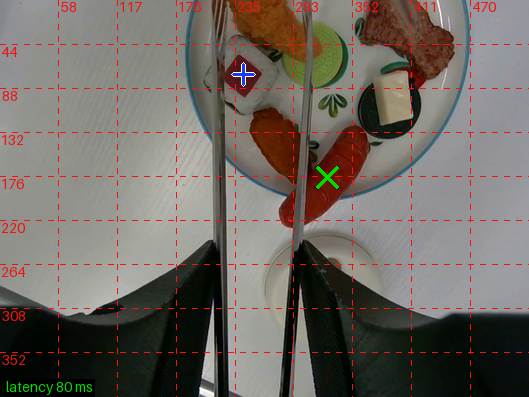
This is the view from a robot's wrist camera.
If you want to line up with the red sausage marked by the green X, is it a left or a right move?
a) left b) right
b) right
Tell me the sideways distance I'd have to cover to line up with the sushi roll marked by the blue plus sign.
left by 1.0 cm
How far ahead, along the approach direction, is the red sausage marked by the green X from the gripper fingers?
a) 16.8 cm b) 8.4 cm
b) 8.4 cm
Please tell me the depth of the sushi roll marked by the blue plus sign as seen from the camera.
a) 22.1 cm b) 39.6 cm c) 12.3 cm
a) 22.1 cm
